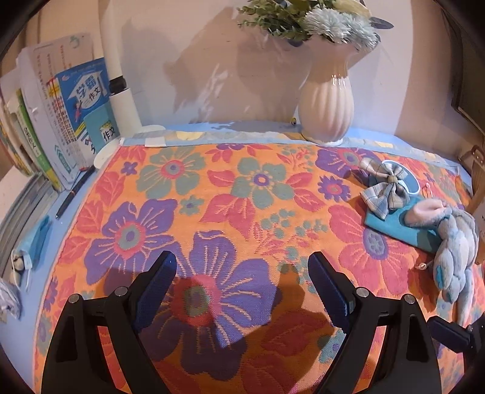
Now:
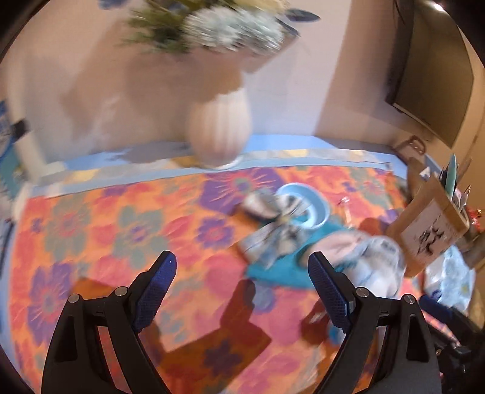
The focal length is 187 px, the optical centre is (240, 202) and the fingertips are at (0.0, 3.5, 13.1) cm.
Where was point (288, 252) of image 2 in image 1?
[398, 207]
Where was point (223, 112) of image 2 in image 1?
[336, 93]
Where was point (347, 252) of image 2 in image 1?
[441, 211]
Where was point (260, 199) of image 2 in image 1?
[371, 165]
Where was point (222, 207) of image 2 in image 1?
[337, 170]
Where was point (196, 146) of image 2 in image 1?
[307, 123]
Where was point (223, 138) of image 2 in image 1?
[335, 116]
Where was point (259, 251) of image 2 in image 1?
[377, 201]
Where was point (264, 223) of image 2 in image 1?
[376, 182]
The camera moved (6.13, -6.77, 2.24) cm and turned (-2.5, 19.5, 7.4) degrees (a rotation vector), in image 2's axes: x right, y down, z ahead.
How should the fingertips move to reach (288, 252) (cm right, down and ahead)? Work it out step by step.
In image 1: (398, 207)
Lens distortion: too large to triangulate
Estimated depth ≈ 17.2 cm
Right of the camera ≈ 4.6 cm
Down from the camera ≈ 4.8 cm
From the fingertips = (right, down, depth) − fingertips = (4.6, 4.8, 17.2) − (0.0, 3.5, 13.1) = (4.6, 1.3, 4.1) cm
Between the fingers? no
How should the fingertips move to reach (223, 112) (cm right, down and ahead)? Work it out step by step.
In image 1: (336, 93)
Lens distortion: too large to triangulate
Estimated depth ≈ 21.6 cm
Right of the camera ≈ -2.2 cm
Down from the camera ≈ -11.4 cm
From the fingertips = (right, down, depth) − fingertips = (-2.2, -11.4, 21.6) − (0.0, 3.5, 13.1) = (-2.2, -14.9, 8.5) cm
Between the fingers? no
